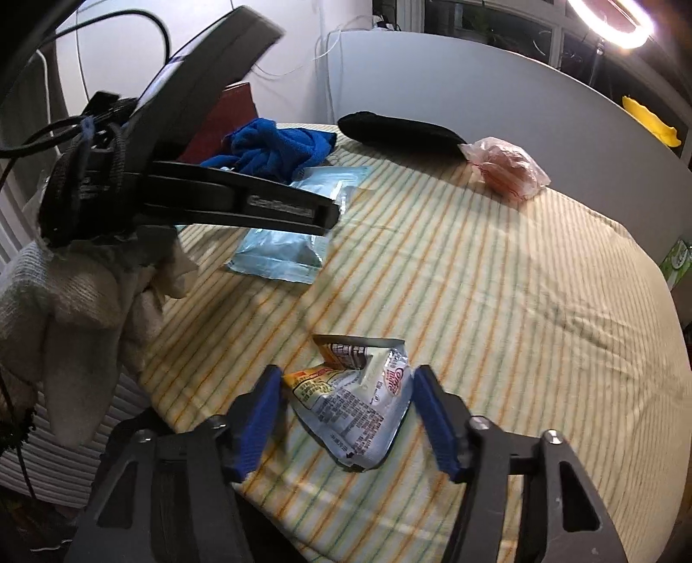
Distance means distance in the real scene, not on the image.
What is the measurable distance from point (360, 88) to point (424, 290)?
0.717 metres

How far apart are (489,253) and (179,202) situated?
18.9 centimetres

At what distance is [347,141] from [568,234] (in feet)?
0.931

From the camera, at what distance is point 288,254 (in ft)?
0.554

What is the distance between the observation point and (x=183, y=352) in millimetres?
138

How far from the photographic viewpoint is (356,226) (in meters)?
0.194

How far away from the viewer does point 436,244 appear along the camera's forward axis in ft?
0.589

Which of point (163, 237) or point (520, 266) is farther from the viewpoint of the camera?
point (520, 266)

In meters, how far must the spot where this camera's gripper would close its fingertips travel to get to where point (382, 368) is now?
0.026

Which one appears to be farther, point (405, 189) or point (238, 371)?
point (405, 189)

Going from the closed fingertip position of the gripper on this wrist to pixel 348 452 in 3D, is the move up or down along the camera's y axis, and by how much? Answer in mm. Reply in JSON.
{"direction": "down", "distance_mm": 23}

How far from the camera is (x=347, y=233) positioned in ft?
0.620

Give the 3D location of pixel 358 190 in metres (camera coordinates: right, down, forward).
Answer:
(0.010, -0.099, 0.223)

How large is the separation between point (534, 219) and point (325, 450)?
257mm

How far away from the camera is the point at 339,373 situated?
113 mm

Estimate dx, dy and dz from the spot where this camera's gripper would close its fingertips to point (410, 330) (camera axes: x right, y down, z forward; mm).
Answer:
(33, -21, 11)

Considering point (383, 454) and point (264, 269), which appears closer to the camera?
point (383, 454)

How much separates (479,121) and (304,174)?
1.797ft

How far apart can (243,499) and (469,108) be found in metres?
0.758

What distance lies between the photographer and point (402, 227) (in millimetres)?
192

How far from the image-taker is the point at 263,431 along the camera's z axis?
84 mm

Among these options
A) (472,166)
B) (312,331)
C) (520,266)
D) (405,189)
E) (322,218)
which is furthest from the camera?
(472,166)

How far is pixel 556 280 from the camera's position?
0.156 m

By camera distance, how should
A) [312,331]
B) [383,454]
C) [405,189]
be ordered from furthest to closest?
[405,189], [312,331], [383,454]

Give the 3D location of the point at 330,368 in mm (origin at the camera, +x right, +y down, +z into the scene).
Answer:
(-8, 30, 119)

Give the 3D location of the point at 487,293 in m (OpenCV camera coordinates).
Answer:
(0.089, -0.005, 0.152)

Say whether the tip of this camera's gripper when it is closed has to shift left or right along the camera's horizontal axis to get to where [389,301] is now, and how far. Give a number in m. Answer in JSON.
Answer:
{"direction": "right", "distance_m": 0.023}
